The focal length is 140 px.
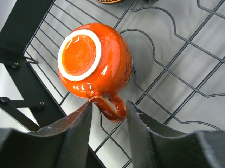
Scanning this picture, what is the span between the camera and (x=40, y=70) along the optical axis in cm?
26.5

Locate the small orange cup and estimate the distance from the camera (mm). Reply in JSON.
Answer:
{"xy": [95, 59], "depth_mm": 118}

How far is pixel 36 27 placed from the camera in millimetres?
260

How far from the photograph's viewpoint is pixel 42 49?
25.9cm

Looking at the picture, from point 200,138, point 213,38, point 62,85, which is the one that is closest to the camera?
point 200,138

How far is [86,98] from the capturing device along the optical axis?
13.3 cm

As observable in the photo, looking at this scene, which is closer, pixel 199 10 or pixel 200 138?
pixel 200 138

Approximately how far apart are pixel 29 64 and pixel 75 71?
0.589 ft

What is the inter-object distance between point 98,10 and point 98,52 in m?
0.125

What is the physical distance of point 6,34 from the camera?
0.237 meters

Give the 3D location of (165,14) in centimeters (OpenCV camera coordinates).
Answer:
(6.8, -9.2, 17.7)

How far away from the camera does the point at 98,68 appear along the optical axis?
0.392ft

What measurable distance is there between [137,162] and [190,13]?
0.177 m

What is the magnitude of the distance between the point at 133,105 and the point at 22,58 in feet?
0.807

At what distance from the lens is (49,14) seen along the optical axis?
257mm

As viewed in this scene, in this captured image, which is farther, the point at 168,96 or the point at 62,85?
the point at 62,85

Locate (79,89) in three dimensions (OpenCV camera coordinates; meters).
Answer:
(-0.031, 0.004, 0.128)

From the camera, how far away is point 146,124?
8.3 cm
